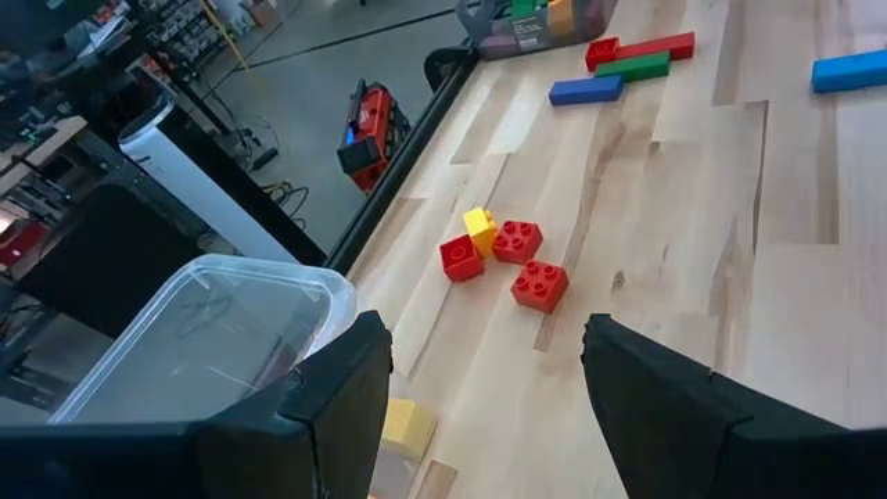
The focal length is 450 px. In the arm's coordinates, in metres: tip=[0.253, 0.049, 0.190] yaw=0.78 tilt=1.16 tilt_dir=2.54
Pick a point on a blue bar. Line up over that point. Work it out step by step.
Blue bar: pixel (584, 90)
Going straight down, the gripper lands: below the image
Error right in the image ≈ 0.073 m
Error up in the image ≈ 0.398 m
Image right, in the arm's axes = (cos(yaw), sin(yaw)) = (cos(0.78), sin(0.78)) = (0.711, 0.703)
Image up, in the arm's axes = (-sin(yaw), cos(yaw)) = (-0.703, 0.711)
Move = error right × image right + error up × image up = 0.073 × (0.711, 0.703) + 0.398 × (-0.703, 0.711) = (-0.228, 0.334) m
Target = tip + move = (0.253, 0.049) + (-0.228, 0.334) = (0.025, 0.383) m
Distance to move = √((-0.228)² + 0.334²) = 0.404 m
Lined up before the move (within 0.02 m)? 0.404 ≥ 0.02, so no
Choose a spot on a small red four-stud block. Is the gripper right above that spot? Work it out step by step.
Small red four-stud block: pixel (541, 284)
Going straight down, the gripper lands: below the image
Error right in the image ≈ -0.011 m
Error up in the image ≈ 0.158 m
Image right, in the arm's axes = (cos(yaw), sin(yaw)) = (cos(0.78), sin(0.78)) = (0.711, 0.703)
Image up, in the arm's axes = (-sin(yaw), cos(yaw)) = (-0.703, 0.711)
Move = error right × image right + error up × image up = -0.011 × (0.711, 0.703) + 0.158 × (-0.703, 0.711) = (-0.119, 0.105) m
Target = tip + move = (0.253, 0.049) + (-0.119, 0.105) = (0.134, 0.154) m
Distance to move = √((-0.119)² + 0.105²) = 0.159 m
Lined up (within 0.02 m)? 0.159 ≥ 0.02, so no
